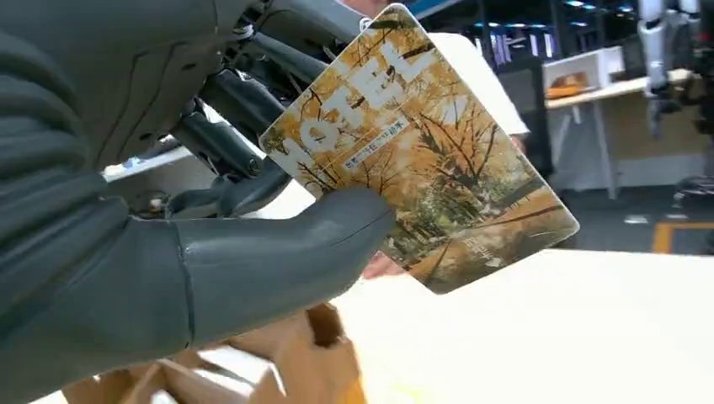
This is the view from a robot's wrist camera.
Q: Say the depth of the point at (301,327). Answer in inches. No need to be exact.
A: 8 in
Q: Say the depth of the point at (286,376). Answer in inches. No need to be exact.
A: 8 in
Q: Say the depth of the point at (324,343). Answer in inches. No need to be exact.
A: 9 in
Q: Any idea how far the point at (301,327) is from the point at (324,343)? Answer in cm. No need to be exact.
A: 3 cm
